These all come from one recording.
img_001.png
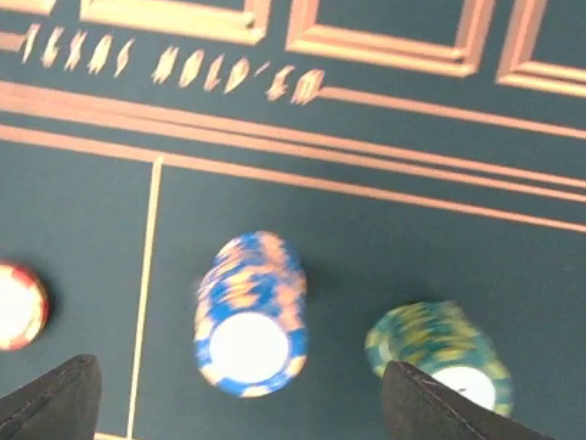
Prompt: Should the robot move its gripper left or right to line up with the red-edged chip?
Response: Left

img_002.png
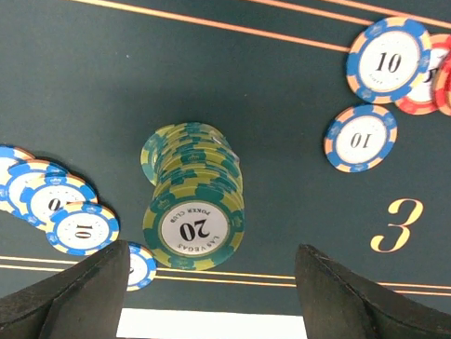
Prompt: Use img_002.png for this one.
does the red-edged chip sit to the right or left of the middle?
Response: Right

